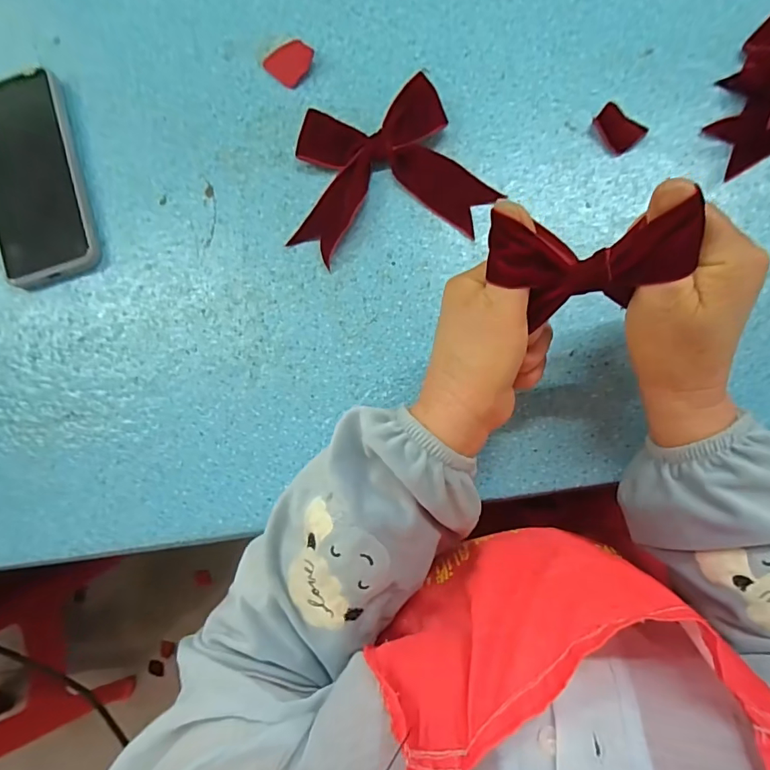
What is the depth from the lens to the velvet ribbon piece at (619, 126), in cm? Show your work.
Edges: (600, 110), (639, 143)
Real size across the line of sight: about 3.6 cm
Size in pixels = sqrt((639 - 600)^2 + (143 - 110)^2) = 51 px
Focal length: about 470 px
Depth = focal length * real size / size in pixels = 470 * 3.6 / 51 = 33.2 cm
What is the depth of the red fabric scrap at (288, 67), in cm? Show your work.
Edges: (306, 44), (275, 80)
Real size across the line of sight: about 3.7 cm
Size in pixels = sqrt((306 - 275)^2 + (80 - 44)^2) = 48 px
Depth = focal length * real size / size in pixels = 470 * 3.7 / 48 = 36.2 cm
